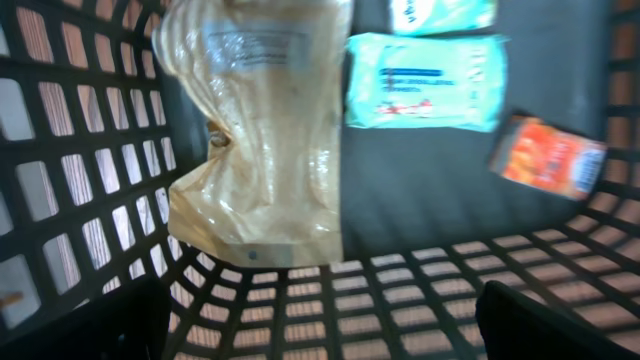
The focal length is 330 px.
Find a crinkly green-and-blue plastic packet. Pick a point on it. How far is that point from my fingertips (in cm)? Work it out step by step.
Where the fingertips would meet: pixel (317, 295), depth: about 9.5 cm
Crinkly green-and-blue plastic packet: pixel (430, 83), depth: about 25.0 cm
Forward = object depth - fingertip depth = 25.0 - 9.5 = 15.5 cm
Right of the fingertips: about 8.6 cm
Down from the fingertips: about -10.9 cm
Total distance = sqrt(forward^2 + right^2 + down^2) = sqrt(15.5^2 + 8.6^2 + (-10.9)^2) = 20.8 cm
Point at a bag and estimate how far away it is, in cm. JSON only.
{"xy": [252, 51], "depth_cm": 21.2}
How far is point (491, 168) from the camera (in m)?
0.286
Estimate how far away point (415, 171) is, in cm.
28.8
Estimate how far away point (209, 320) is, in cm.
22.4
